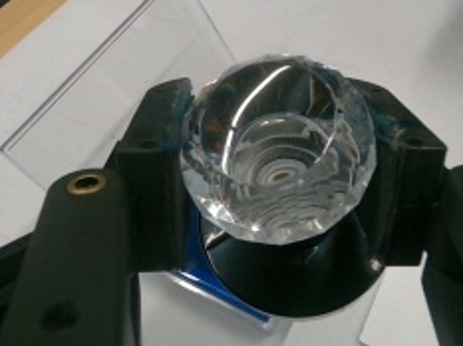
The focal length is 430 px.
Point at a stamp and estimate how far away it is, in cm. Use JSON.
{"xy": [277, 148], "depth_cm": 9.8}
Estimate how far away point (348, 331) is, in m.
0.20
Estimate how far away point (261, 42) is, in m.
0.34
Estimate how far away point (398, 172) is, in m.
0.08
